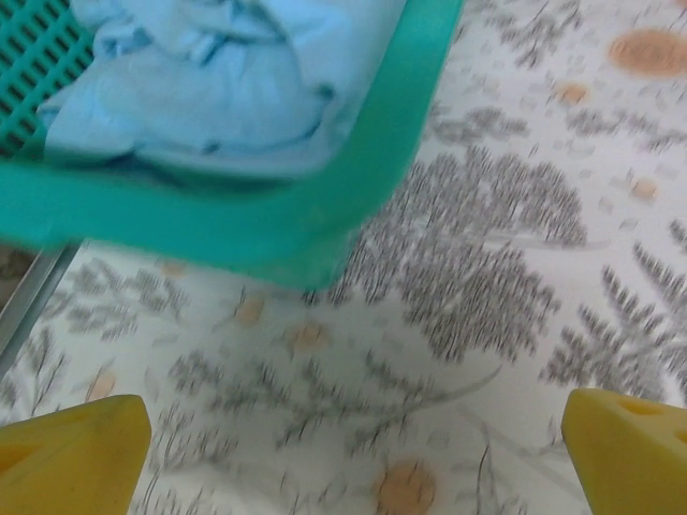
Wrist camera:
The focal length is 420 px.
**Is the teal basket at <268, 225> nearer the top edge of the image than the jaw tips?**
Yes

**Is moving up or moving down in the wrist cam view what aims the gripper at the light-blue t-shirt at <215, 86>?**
Up

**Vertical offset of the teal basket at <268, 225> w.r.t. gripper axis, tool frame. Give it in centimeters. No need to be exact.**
Up 5 cm

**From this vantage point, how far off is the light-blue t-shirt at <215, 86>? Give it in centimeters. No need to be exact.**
Approximately 20 cm

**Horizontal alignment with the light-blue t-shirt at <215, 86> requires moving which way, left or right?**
Left

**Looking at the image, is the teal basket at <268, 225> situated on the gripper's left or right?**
Left

